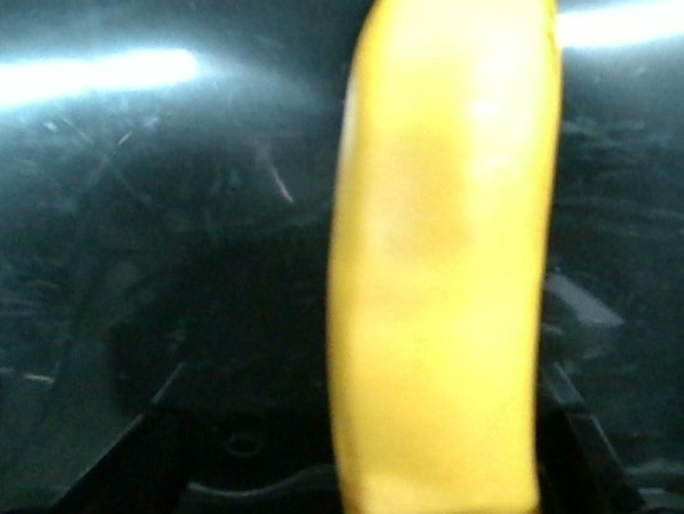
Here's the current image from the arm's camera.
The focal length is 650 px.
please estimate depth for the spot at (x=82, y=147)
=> I'd say 5.5 inches.
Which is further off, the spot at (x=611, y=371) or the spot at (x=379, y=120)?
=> My answer is the spot at (x=611, y=371).
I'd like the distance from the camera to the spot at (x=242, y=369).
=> About 5.7 inches.
